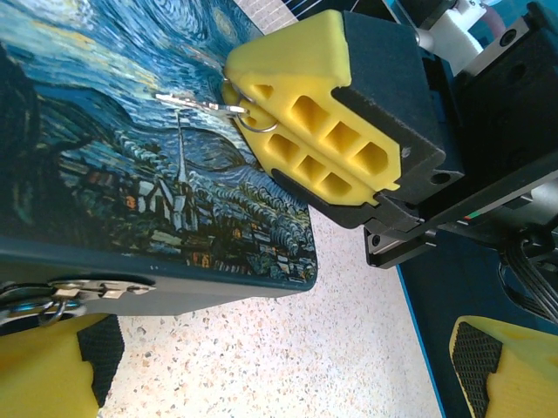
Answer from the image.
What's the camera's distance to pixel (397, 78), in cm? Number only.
9.9
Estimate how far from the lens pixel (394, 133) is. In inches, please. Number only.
3.7
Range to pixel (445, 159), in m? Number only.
0.101
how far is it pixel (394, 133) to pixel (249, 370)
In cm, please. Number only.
16.0
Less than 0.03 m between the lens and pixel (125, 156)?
no
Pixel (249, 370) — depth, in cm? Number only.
19.5
